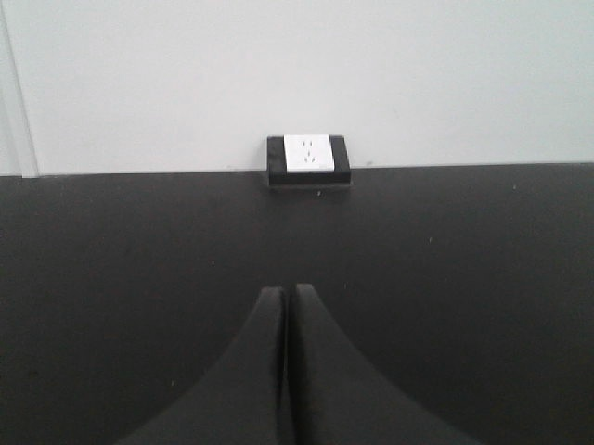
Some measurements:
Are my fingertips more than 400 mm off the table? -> no
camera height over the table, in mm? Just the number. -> 301
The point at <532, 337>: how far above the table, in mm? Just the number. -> 0
